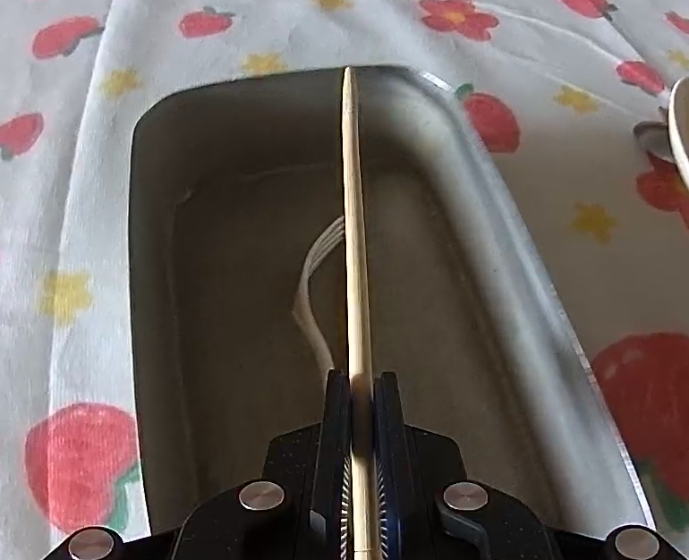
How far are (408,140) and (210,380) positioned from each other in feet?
0.42

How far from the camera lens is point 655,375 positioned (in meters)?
0.20

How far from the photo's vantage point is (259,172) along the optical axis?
0.23 meters

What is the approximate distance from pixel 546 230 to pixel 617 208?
46mm

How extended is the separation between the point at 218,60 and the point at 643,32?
315 millimetres

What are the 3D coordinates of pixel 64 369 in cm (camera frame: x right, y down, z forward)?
(-10.7, 3.5, 19.0)

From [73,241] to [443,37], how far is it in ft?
0.80

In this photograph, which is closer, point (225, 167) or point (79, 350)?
point (79, 350)

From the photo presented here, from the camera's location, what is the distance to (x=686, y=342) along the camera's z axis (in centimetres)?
20.8

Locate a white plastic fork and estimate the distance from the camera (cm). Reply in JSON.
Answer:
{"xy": [302, 304], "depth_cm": 21.0}

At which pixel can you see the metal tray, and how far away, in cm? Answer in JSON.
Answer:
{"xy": [221, 199], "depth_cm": 23.4}

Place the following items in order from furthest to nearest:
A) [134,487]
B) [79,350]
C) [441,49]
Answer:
[441,49] > [79,350] > [134,487]

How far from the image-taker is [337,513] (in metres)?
0.08

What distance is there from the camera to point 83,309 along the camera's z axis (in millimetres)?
205

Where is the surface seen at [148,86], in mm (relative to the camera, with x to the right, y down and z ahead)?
(-109, -106, 278)

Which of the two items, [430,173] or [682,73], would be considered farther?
[682,73]

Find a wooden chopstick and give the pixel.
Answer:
(355, 234)

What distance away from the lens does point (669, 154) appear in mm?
271

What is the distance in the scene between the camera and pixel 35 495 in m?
0.16

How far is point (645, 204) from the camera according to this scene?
9.82 inches
